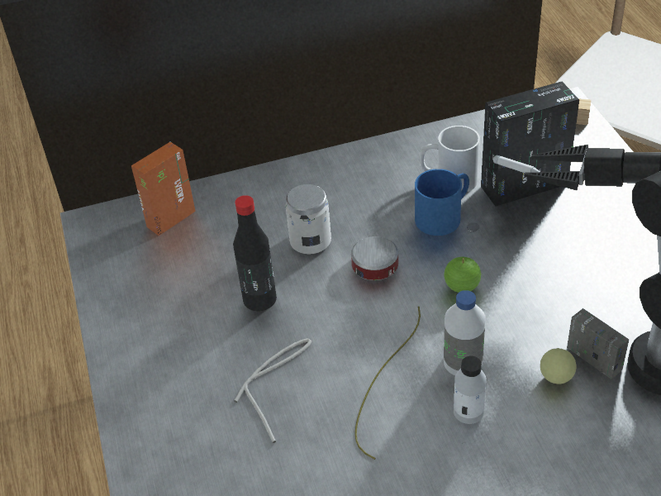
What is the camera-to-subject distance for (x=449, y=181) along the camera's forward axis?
1906mm

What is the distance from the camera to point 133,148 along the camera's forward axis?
222.5cm

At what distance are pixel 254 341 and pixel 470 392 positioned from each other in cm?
40.2

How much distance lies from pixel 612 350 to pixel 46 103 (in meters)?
1.220

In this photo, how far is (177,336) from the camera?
1.762 metres

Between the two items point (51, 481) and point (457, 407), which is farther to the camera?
point (51, 481)

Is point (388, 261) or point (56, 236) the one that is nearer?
point (388, 261)

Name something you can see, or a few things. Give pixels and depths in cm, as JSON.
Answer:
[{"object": "jar", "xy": [308, 219], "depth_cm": 181.7}]

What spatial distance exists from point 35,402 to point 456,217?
141.0 centimetres

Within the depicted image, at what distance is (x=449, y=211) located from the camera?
6.111 feet

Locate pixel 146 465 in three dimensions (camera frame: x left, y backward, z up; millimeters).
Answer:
(283, -1576, -336)

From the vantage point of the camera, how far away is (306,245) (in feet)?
6.108

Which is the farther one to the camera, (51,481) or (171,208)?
(51,481)

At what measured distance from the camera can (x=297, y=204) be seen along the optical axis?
1.816 m

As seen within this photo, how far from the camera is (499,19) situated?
90.18 inches

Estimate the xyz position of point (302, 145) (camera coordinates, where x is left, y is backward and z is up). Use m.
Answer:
(0.064, -2.361, 0.238)

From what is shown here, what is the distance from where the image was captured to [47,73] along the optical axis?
204.2 cm

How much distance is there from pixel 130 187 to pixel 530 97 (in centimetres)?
93.3
